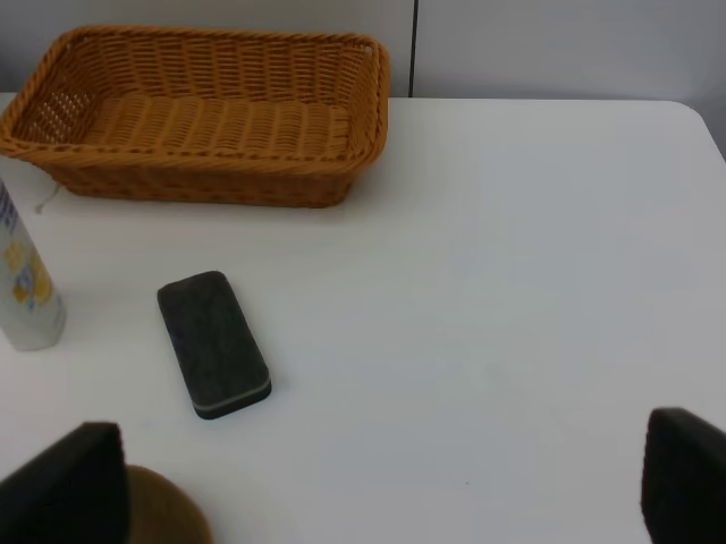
Measure the straight-line distance from the point at (693, 27) to the point at (227, 512). [mm] No need to be exact. Spell it out. Five hundred eighty-two millimetres.
Estimate depth: the point at (411, 414). [mm] No need to be exact. Spell it out. Four hundred thirty-four millimetres.
Let me know the depth of the point at (26, 479). [mm] No need to be exact. Spell it out. Ninety-six millimetres.
Compare the point at (599, 215) with the point at (579, 458): which one is closer to the camera? The point at (579, 458).
